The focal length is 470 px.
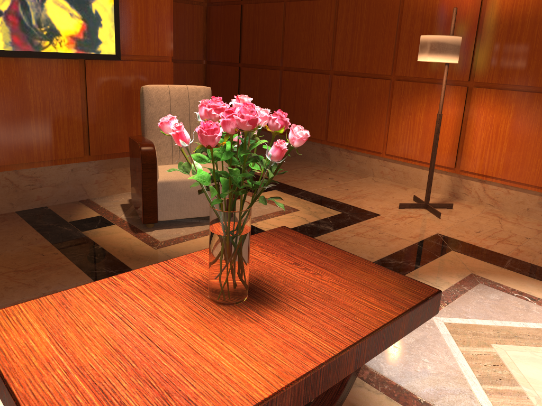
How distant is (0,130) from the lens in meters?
3.29

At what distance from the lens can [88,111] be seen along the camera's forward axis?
368 centimetres

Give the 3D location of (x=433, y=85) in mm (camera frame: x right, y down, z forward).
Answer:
(1533, -927, 4417)

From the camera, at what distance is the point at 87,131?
3.73 m

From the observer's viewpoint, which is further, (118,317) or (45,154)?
(45,154)

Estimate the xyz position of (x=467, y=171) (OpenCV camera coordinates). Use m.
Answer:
(1.80, -0.12, 4.31)

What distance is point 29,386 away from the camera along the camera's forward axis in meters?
0.99

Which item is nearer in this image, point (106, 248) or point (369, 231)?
point (106, 248)

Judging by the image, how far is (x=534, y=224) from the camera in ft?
12.6

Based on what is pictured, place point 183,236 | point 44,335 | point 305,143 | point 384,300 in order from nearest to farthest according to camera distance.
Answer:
point 44,335, point 384,300, point 183,236, point 305,143

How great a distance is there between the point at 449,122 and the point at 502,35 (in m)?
0.84

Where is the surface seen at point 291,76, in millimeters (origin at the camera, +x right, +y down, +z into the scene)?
(255, -1316, 5716)

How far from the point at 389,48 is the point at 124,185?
2.88 meters

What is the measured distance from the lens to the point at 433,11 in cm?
431

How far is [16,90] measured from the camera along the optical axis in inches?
130

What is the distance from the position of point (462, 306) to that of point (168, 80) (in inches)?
116

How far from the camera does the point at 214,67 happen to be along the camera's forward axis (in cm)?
680

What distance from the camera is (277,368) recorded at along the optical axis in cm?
109

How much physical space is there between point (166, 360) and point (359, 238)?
241cm

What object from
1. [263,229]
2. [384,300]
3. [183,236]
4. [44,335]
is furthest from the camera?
[263,229]

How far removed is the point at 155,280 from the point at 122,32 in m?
2.84

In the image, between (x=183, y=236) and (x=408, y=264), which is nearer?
(x=408, y=264)

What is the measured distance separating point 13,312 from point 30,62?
2598 millimetres
